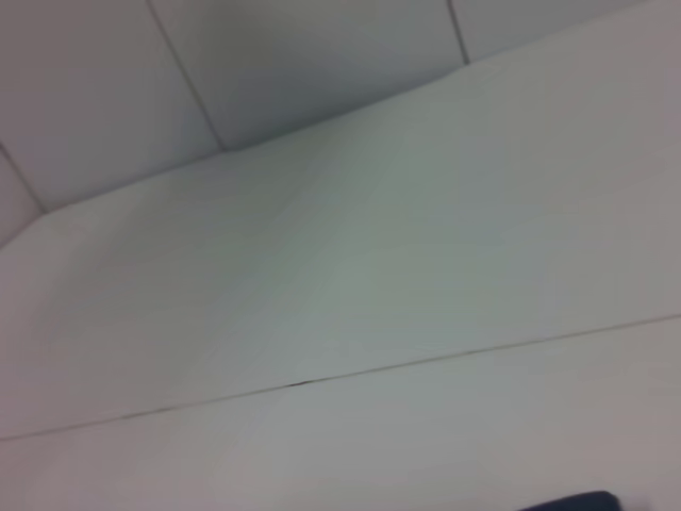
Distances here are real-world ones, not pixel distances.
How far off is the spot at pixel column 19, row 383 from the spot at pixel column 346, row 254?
roughly 13 in
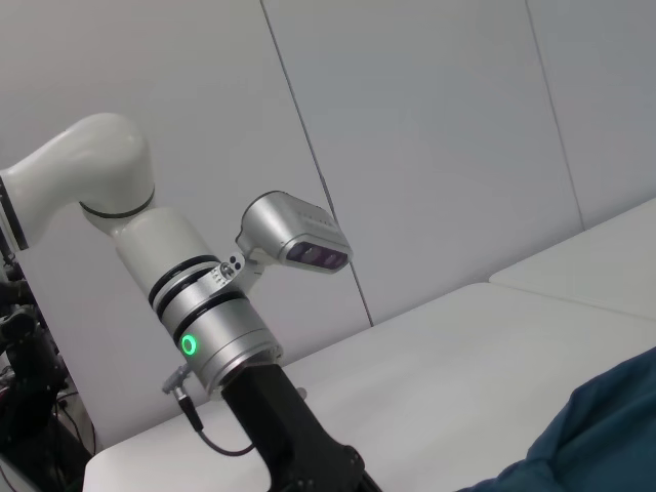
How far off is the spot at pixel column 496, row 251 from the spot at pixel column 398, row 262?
roughly 6 in
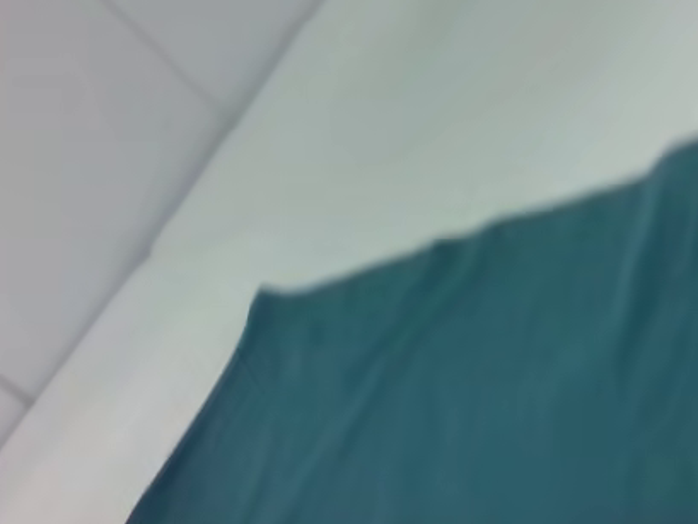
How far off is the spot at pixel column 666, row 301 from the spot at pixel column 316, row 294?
roughly 12 in
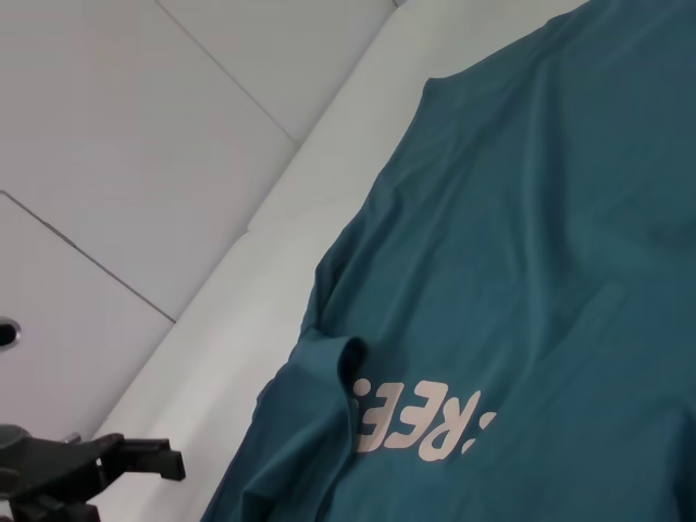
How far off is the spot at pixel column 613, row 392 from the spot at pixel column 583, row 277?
roughly 4 in
